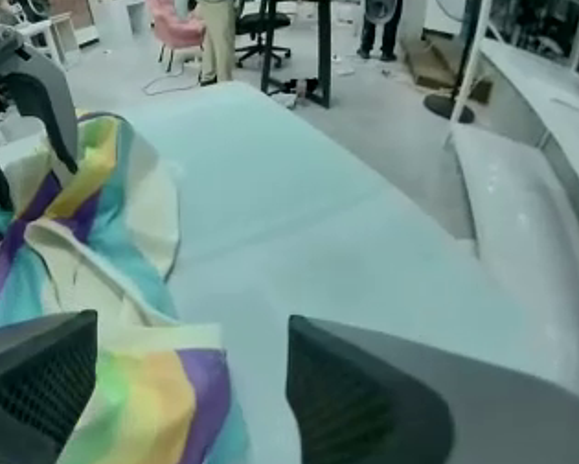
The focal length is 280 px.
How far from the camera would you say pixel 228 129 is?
373mm

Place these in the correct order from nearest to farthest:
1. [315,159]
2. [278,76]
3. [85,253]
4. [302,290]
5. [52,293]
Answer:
1. [52,293]
2. [85,253]
3. [302,290]
4. [315,159]
5. [278,76]

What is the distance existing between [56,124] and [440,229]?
1.191 ft

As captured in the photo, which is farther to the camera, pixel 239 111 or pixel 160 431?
pixel 239 111

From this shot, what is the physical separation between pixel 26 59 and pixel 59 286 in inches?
7.22

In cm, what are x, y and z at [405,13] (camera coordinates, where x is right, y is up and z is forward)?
(184.1, 282.7, 328.6)

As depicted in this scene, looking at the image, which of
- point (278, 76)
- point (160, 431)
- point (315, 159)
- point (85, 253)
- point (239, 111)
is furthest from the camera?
point (278, 76)

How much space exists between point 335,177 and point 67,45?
515.7 cm

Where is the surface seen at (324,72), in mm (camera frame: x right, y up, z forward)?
(287, 1027, 1730)

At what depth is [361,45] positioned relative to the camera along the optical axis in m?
2.868

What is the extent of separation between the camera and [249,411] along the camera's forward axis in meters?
0.164

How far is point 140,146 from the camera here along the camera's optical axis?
10.99 inches

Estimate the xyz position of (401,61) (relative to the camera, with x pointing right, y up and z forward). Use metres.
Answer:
(1.367, 1.785, 2.863)

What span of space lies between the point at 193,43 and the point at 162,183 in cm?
283.4

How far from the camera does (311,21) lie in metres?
3.850

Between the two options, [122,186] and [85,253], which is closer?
[85,253]

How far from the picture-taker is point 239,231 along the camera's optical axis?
26.0cm

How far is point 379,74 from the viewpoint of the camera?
2529 millimetres

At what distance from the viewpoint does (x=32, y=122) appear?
155.6 centimetres

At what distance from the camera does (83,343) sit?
7.0 centimetres

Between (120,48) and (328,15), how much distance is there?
11.711 feet

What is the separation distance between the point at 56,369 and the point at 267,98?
1.568ft

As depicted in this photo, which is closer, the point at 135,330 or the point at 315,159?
the point at 135,330
